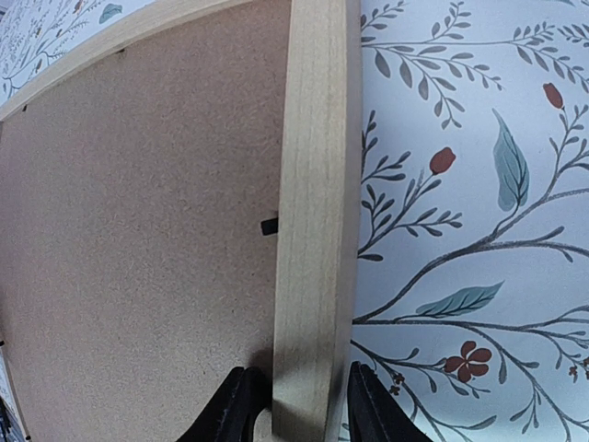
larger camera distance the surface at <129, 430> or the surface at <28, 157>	the surface at <28, 157>
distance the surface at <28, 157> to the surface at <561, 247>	290 mm
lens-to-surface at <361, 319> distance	102 mm
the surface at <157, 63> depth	112 mm
